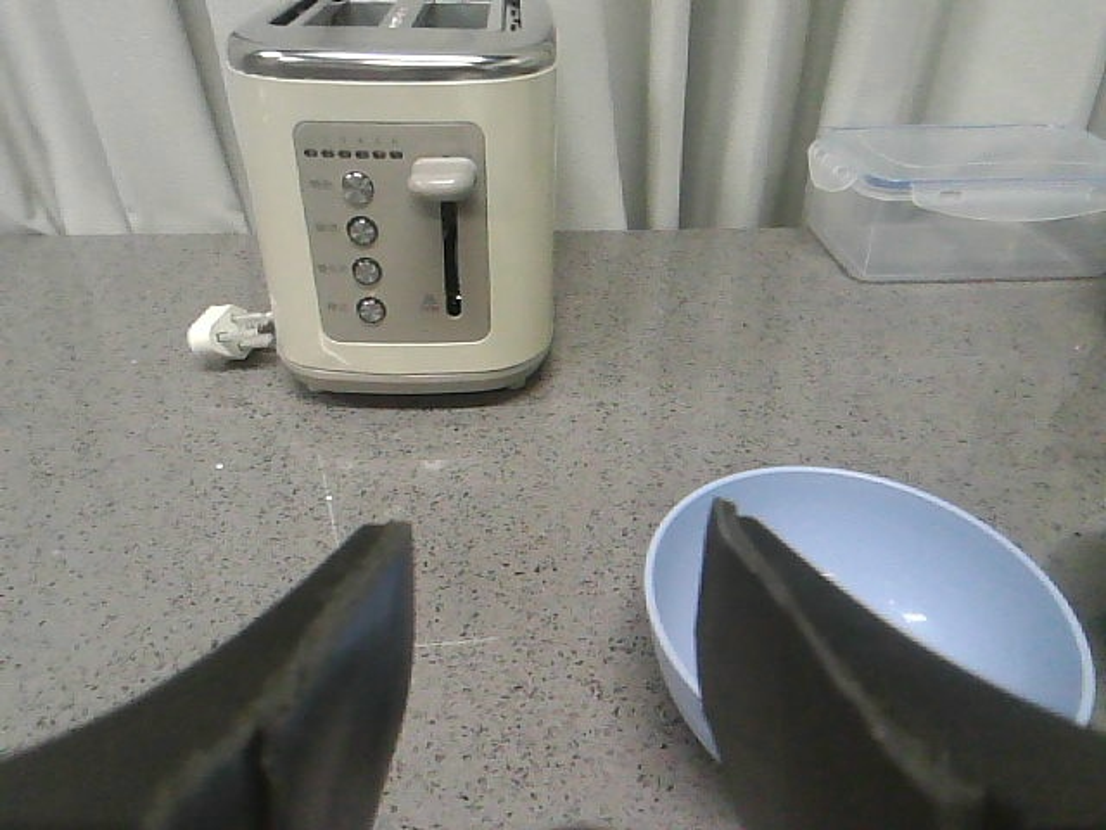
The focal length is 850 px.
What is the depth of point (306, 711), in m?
0.076
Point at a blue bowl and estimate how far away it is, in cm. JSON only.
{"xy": [904, 552], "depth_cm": 31.9}
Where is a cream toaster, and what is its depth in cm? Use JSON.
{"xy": [393, 121], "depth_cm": 36.7}
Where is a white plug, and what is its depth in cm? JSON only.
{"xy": [228, 332], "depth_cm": 47.5}
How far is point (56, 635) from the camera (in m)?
0.325
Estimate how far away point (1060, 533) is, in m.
0.378
